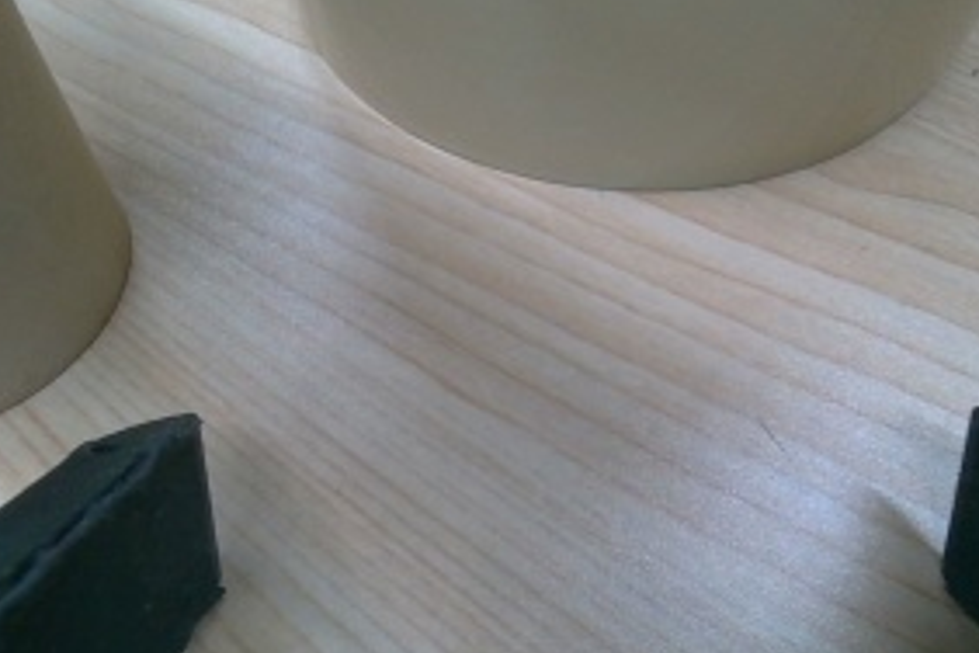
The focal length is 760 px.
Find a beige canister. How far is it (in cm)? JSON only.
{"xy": [623, 78], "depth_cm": 10.6}
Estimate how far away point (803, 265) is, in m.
0.117
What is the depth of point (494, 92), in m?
0.113
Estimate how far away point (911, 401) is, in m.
0.106
